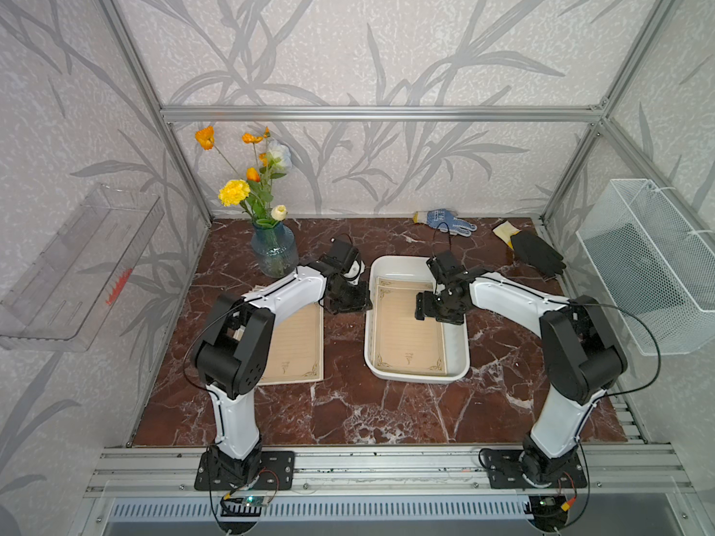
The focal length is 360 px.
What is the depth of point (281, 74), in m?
0.902
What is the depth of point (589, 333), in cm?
53.8
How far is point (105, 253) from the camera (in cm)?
79.0
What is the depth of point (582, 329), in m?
0.548
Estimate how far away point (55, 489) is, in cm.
66.4
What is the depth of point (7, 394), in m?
0.584
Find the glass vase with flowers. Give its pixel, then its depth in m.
(276, 251), 0.998 m
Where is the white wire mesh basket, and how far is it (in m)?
(691, 305), 0.598 m
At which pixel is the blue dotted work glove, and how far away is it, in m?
(439, 219), 1.203 m
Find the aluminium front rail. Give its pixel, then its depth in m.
(114, 471), 0.766 m
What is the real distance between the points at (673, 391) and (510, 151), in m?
0.717
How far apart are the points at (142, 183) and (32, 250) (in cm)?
35.2
